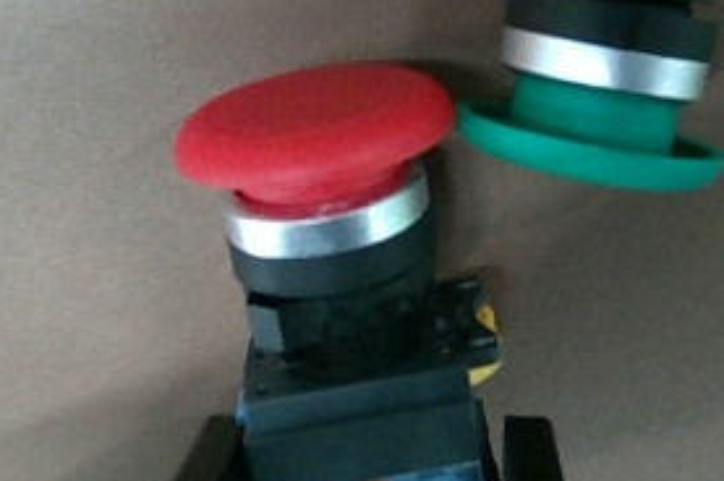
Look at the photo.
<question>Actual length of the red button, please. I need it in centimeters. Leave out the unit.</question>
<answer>3.8</answer>
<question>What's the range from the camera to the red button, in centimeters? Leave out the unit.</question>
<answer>13.3</answer>
